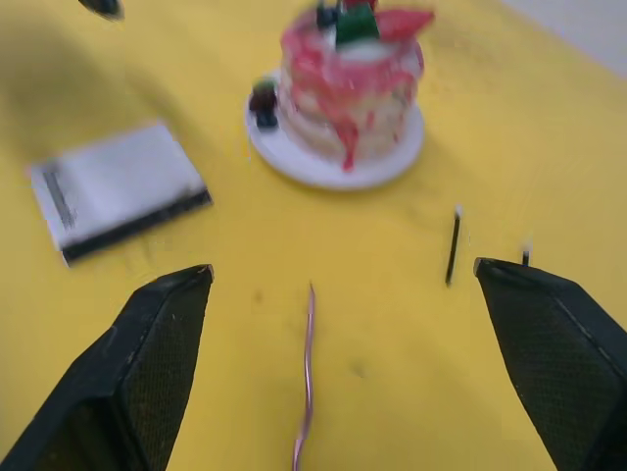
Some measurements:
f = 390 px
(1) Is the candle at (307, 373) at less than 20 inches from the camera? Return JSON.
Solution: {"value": true}
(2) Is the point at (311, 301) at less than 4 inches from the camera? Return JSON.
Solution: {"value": false}
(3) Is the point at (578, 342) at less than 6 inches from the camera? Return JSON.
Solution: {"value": true}
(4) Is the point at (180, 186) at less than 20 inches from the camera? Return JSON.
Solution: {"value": true}
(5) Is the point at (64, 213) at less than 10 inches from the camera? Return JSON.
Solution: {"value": true}
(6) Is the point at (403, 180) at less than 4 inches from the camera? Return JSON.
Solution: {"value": false}
